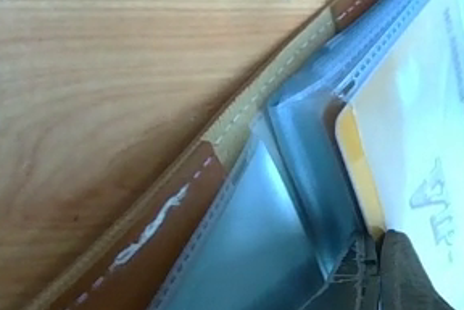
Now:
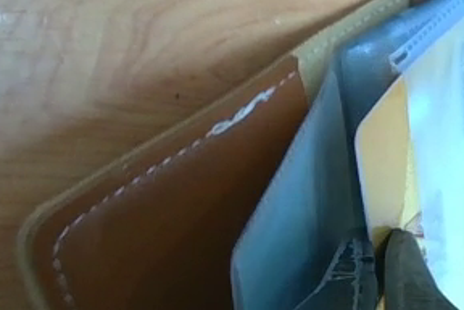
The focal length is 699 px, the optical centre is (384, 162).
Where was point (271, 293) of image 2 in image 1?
out of view
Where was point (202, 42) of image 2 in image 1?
[103, 154]
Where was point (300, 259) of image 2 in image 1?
out of view
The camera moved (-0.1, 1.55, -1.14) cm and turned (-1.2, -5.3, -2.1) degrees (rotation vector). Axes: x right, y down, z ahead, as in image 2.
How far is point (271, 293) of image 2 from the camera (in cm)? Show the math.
In image 1: out of view, so can't triangulate
Depth ≈ 12.1 cm
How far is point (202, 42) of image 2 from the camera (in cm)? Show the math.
In image 1: (103, 154)
Lens distortion: small
Corrected for the turn = (103, 154) rotated by (1.2, 5.3, 2.1) degrees = (176, 131)
Disparity in y = 131 − 42 = 89 px
Pixels from centre = 131 − 162 = -31 px
Depth = (focal length × move down − pixels from centre × move ahead) / disparity = (699 × 1.55 − (-31) × (-1.14)) / 89 = (1083.45 − 35.34) / 89 = 1048.11 / 89 = 11.8 cm
